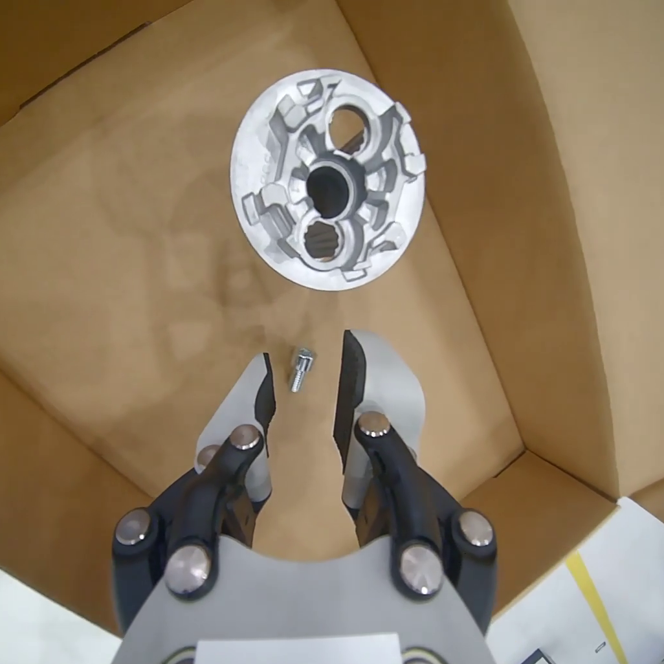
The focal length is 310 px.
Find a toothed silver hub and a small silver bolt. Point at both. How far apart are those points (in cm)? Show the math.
Toothed silver hub: at (327, 214), depth: about 8.7 cm
Small silver bolt: at (304, 356), depth: about 15.3 cm
Gap across the image: about 4.5 cm
Depth gap = 15.3 - 8.7 = 6.6 cm
Total distance = sqrt(gap across the image^2 + depth gap^2) = sqrt(4.5^2 + 6.6^2) = 8.0 cm
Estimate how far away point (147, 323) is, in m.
0.137
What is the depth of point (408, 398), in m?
0.096
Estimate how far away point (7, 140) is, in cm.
10.3
